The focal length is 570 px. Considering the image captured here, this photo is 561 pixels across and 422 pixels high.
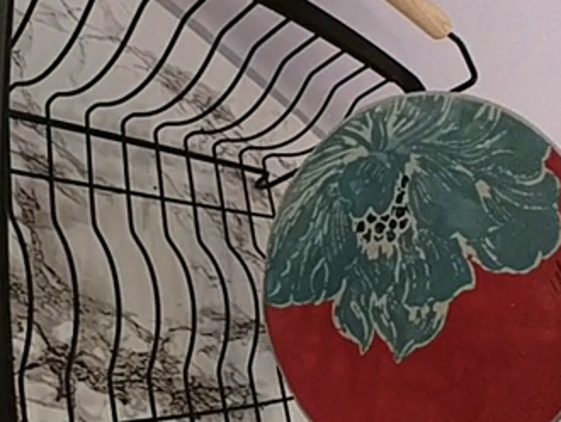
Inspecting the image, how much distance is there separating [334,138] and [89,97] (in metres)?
0.16

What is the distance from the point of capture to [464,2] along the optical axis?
47.6 centimetres

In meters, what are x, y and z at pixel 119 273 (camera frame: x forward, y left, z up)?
(0.335, 0.096, -0.038)

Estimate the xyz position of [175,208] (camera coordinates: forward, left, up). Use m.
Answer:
(0.389, 0.072, 0.002)

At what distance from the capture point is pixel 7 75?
0.469 ft

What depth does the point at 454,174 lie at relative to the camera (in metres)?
0.31

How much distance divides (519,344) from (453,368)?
42 millimetres

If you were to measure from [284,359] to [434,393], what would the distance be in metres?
0.10

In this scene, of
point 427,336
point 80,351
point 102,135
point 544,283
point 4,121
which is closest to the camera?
point 4,121

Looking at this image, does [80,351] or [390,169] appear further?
[390,169]

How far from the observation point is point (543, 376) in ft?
0.85

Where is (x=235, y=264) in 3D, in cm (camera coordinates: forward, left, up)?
(41.5, 3.3, -3.9)

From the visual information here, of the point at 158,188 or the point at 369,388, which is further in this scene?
the point at 158,188

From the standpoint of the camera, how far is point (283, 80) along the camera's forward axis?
0.54 m

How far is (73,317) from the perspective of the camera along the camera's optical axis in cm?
29.9

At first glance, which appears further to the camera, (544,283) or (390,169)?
(390,169)

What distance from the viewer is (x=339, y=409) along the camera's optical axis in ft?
1.10

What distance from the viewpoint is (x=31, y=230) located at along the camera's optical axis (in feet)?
0.97

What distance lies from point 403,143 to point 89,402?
22.8 centimetres

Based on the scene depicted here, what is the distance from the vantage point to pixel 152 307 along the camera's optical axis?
0.34 metres

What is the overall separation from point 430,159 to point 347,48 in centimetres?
8.3

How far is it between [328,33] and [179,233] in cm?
16.5

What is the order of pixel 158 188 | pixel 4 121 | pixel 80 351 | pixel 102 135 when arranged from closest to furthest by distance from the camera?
pixel 4 121 → pixel 80 351 → pixel 102 135 → pixel 158 188
